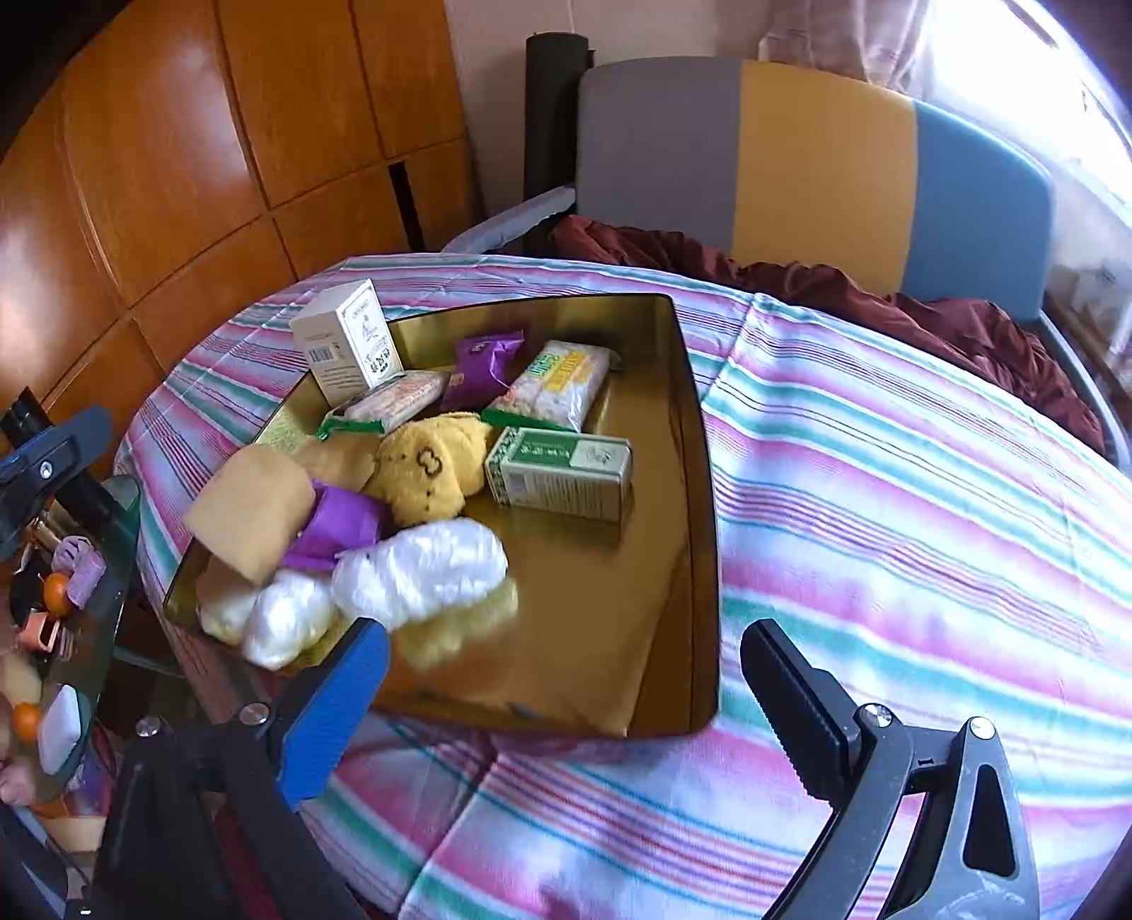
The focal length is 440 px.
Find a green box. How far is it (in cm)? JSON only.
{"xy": [562, 464], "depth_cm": 21.2}
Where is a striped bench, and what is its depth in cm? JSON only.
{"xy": [826, 177], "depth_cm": 55.7}
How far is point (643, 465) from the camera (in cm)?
24.8
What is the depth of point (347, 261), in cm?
65.3
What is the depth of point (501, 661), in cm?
18.6
